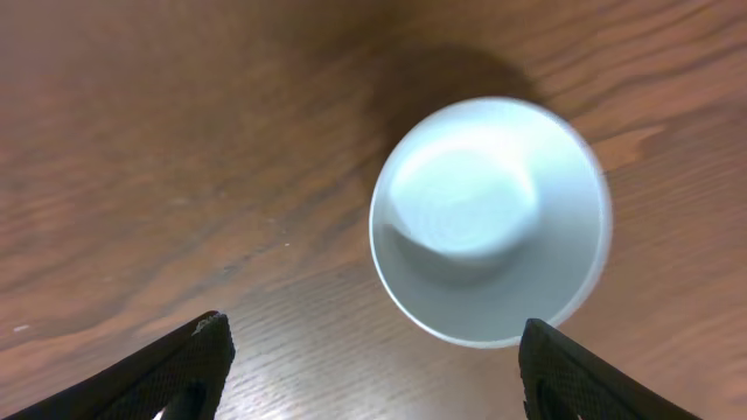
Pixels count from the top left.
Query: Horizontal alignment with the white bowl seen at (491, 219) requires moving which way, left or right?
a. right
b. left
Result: a
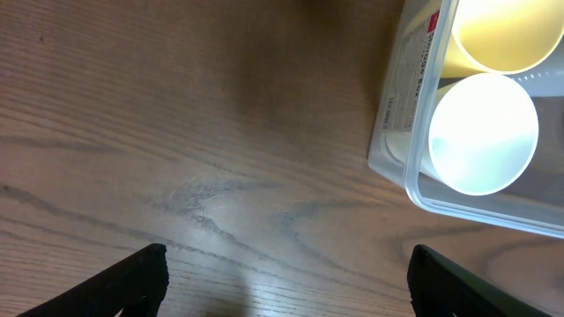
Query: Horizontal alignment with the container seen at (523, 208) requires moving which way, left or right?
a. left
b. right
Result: b
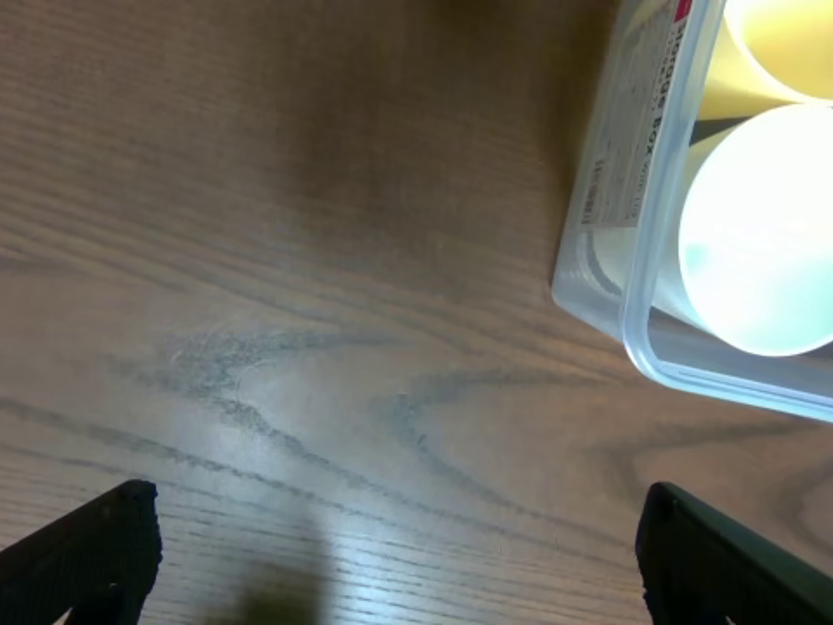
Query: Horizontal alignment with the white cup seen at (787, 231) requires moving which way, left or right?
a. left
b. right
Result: b
